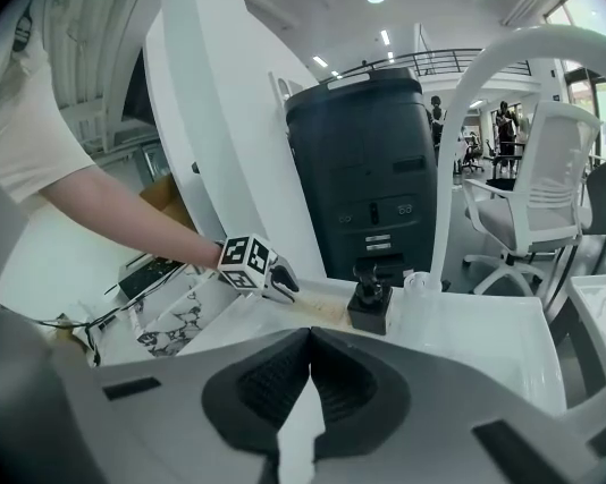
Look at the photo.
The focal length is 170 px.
The spot at pixel 225,116 is how far from the camera?
34.8 centimetres
Say which is more distant from the camera: the spot at pixel 383,304 or the spot at pixel 335,260.
the spot at pixel 335,260
Does the spot at pixel 190,162 appear closer to the camera than the spot at pixel 183,331 in this picture? Write 1 for yes and 0 for no.
0
Find the distance between the spot at pixel 460,331 and the camera.
20.9 centimetres
